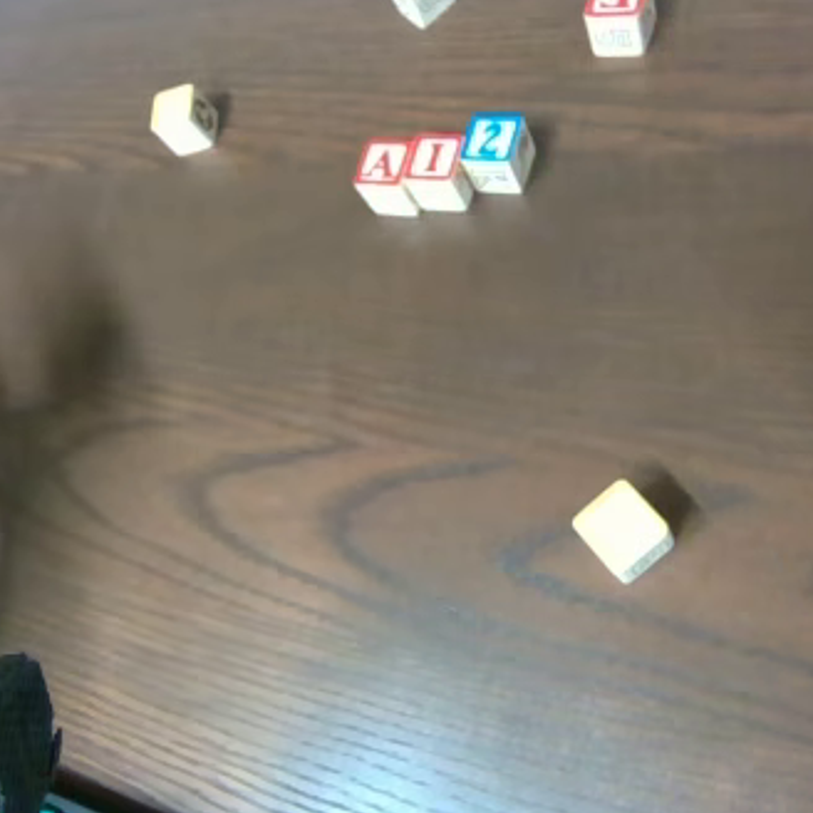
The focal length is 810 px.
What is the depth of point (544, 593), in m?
0.370
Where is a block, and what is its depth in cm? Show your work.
Location: (620, 524)
Endpoints: (596, 498), (653, 564)
Size in pixels = √((653 − 596)² + (564 − 498)²) = 87 px
True size ≈ 3.6 cm
Depth = focal length × true size / size in pixels = 810 × 3.6 / 87 = 33.5 cm
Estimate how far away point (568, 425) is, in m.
0.392
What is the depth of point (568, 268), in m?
0.420
